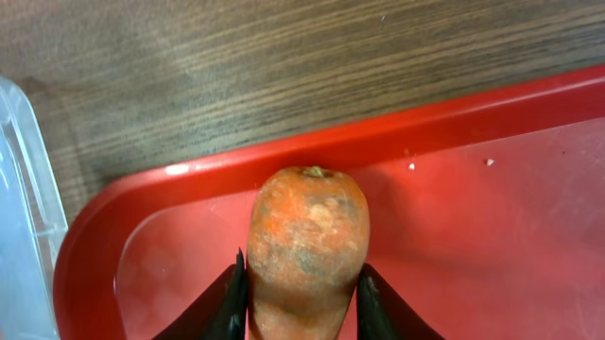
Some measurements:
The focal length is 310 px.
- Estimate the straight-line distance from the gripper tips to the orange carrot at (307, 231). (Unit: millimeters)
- 22 mm away.
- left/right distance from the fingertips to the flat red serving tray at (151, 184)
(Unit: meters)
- 0.051 m to the left, roughly.
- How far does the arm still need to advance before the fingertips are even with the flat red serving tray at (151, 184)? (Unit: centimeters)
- Estimated 2.2 cm.
